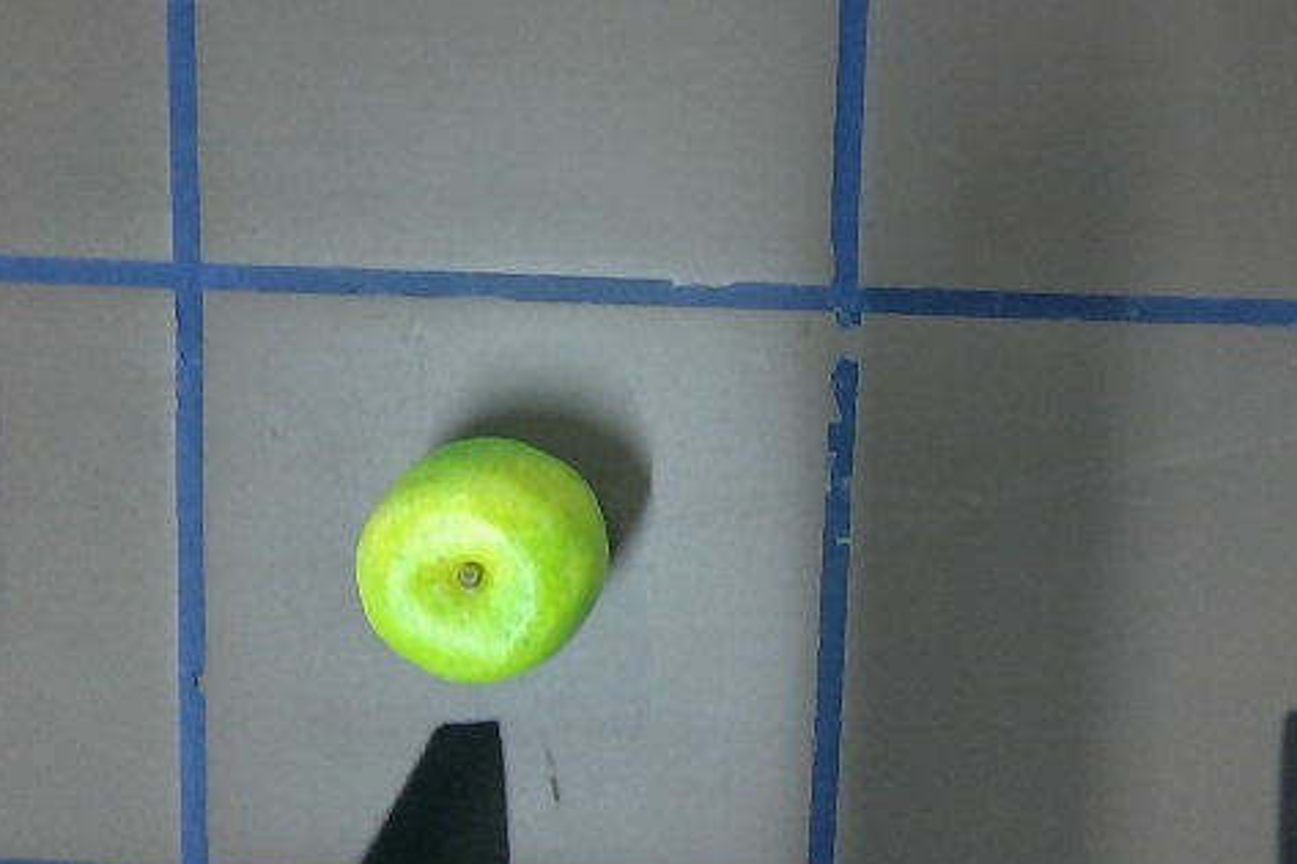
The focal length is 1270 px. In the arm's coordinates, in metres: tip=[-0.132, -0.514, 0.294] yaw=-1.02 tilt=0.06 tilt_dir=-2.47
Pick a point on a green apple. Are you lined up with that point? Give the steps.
Green apple: at (483, 560)
Spot straight below the gripper: (819, 301)
Gap right in the picture ≈ -0.110 m
Gap up in the picture ≈ -0.070 m
Picture right, in the arm's axes = (cos(yaw), sin(yaw)) = (cos(-1.02), sin(-1.02)) = (0.523, -0.852)
Picture up, in the arm's axes = (-sin(yaw), cos(yaw)) = (0.852, 0.523)
Move = gap right · picture right + gap up · picture up = -0.110 · (0.523, -0.852) + (-0.070) · (0.852, 0.523) = (-0.117, 0.057) m
Goal = tip + move = (-0.132, -0.514) + (-0.117, 0.057) = (-0.249, -0.457) m
Distance to move = √((-0.117)² + 0.057²) = 0.130 m
Lined up (within 0.02 m)? 0.130 ≥ 0.02, so no
